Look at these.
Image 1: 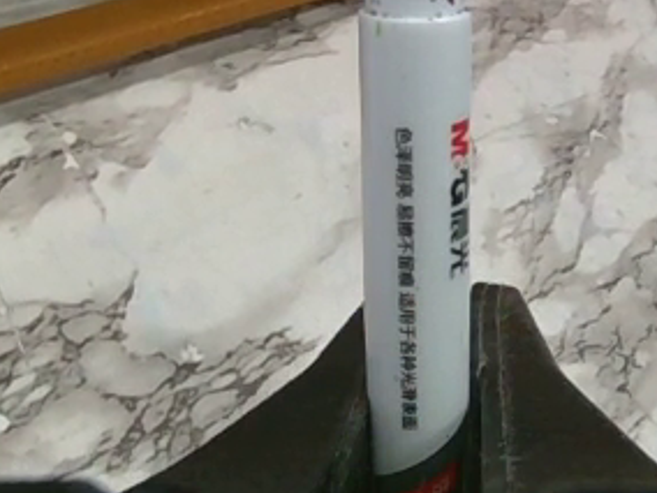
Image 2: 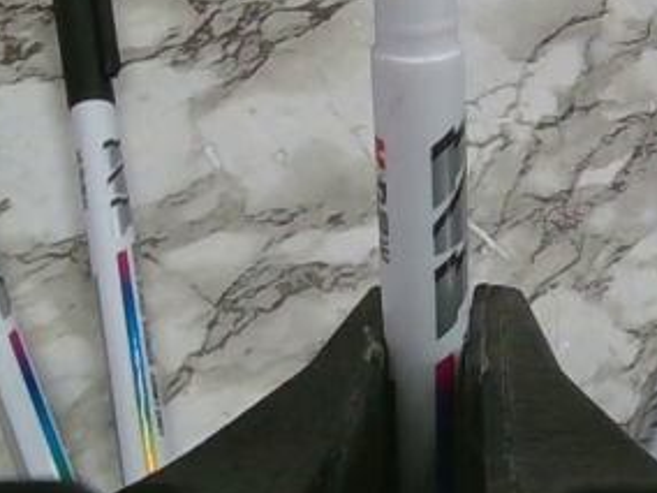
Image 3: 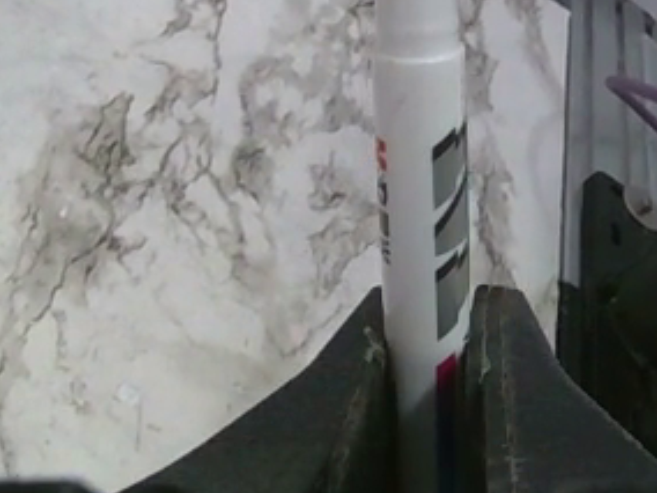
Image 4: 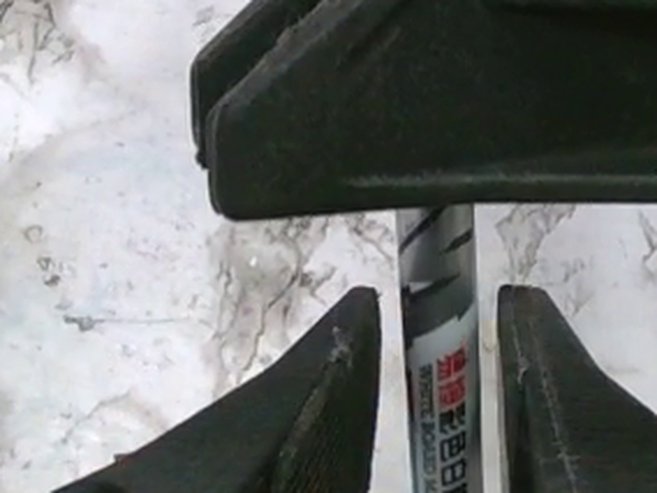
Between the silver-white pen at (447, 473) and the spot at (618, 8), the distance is 6.3 centimetres.
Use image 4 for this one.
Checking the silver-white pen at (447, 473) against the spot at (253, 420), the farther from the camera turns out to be the silver-white pen at (447, 473).
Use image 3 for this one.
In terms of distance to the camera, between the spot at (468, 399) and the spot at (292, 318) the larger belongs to the spot at (292, 318).
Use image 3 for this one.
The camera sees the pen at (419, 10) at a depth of 9.9 centimetres.
